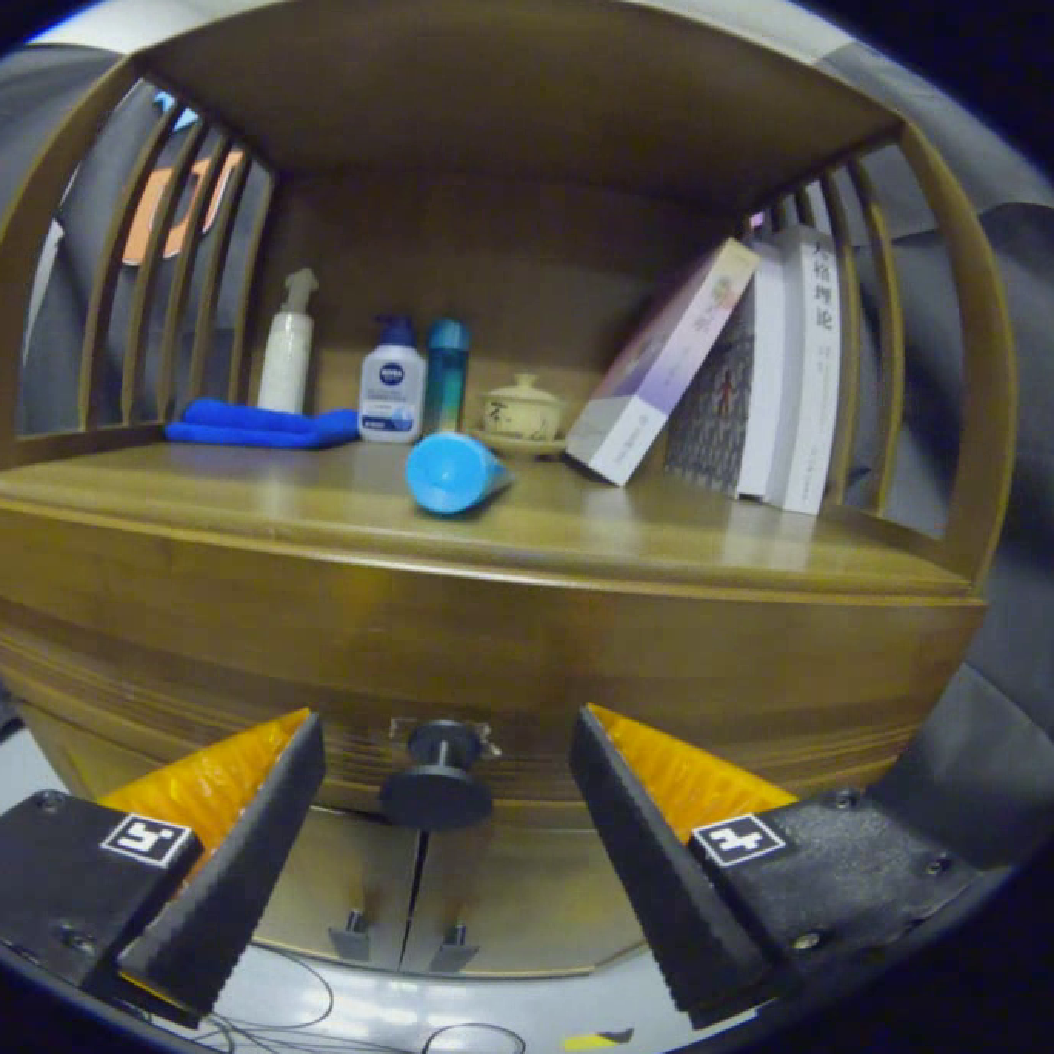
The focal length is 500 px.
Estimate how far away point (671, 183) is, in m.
0.382
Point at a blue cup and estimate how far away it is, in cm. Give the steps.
Location: (459, 473)
Edge pixels: (413, 493), (487, 449)
Apparent size = √((487 − 413)² + (493 − 449)²) = 86 px
Physical size ≈ 3.0 cm
Distance from the camera = focal length × physical size ÷ apparent size = 500 × 3.0 ÷ 86 = 17.4 cm
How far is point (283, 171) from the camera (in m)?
0.390
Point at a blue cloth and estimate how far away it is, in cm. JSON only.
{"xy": [219, 422], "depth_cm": 33.9}
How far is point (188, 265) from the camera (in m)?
0.312
